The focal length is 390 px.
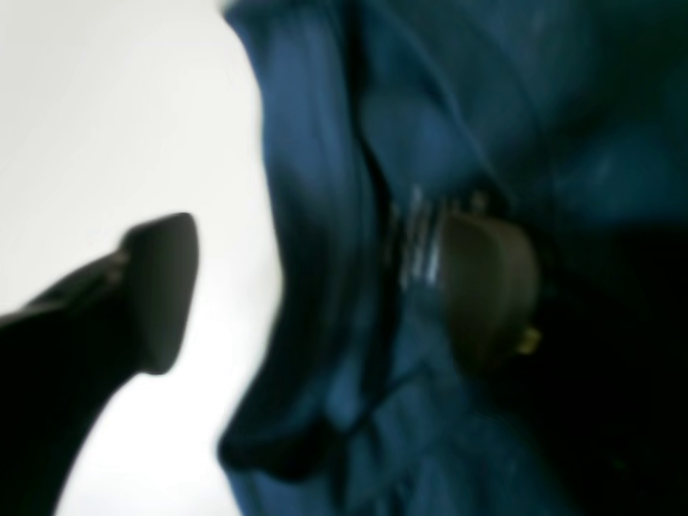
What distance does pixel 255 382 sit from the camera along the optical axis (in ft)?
0.455

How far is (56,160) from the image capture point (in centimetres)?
15.5

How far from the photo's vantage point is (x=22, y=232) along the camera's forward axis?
15.5 centimetres

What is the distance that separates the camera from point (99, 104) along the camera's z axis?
6.08 inches

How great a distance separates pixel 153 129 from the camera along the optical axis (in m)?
0.153

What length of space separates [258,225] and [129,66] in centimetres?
8.6

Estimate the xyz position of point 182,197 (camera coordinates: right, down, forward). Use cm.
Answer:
(-6.4, -2.4, 15.1)

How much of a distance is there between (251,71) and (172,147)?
0.043 meters

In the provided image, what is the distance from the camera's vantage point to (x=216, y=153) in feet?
0.496

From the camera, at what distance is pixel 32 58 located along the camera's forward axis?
6.18 inches

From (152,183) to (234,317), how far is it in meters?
0.064

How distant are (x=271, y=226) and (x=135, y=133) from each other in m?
0.071

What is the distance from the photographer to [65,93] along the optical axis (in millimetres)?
156

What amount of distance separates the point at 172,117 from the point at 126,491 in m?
0.151

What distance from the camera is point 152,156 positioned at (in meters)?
0.153

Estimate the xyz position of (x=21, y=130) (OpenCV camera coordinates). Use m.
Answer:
(-0.136, -0.054, 0.156)

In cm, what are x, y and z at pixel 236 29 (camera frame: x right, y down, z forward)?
(-4.1, -8.7, 14.7)

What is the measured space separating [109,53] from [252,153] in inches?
3.01
